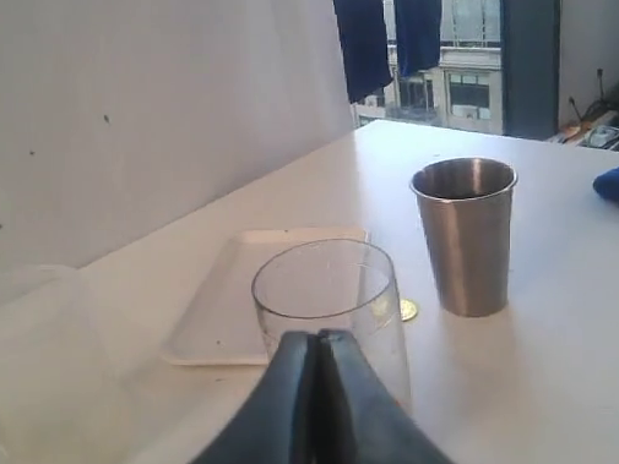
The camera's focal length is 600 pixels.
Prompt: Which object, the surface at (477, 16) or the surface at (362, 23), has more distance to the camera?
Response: The surface at (477, 16).

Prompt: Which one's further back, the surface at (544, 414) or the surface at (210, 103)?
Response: The surface at (210, 103).

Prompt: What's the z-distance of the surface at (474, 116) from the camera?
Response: Roughly 261cm.

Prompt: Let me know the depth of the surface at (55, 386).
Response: Roughly 42cm.

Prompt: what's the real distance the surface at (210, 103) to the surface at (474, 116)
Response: Roughly 198cm.

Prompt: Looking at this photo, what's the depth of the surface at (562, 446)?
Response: Roughly 40cm.

